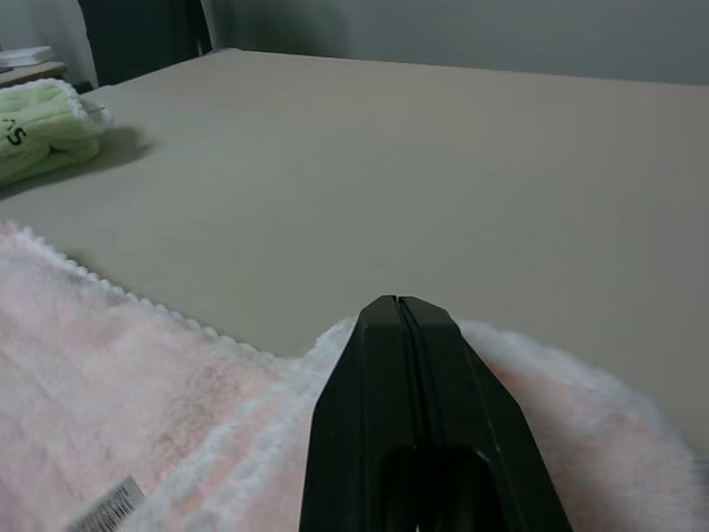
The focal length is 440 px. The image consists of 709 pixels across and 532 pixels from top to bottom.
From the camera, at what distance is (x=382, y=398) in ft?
0.20

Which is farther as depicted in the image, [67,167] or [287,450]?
[67,167]

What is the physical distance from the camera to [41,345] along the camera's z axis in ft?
0.61

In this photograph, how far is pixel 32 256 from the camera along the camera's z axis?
24.2cm

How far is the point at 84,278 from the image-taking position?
22.2 centimetres

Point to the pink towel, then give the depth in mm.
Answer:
[104,508], 123 mm

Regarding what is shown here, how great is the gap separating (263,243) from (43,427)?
122 mm

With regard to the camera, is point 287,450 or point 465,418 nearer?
point 465,418

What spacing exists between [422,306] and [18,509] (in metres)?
0.14

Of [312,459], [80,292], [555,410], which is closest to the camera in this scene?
[312,459]

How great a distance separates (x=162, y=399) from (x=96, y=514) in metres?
0.04

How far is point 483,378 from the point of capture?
68 mm

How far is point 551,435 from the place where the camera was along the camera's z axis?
8.3 centimetres

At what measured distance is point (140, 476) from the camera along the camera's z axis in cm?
12.8

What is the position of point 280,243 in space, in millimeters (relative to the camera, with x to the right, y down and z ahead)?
(-35, -12, 230)

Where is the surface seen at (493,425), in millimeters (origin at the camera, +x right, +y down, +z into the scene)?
(20, 22, 61)

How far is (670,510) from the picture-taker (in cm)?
7.5

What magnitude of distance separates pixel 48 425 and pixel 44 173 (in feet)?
0.94
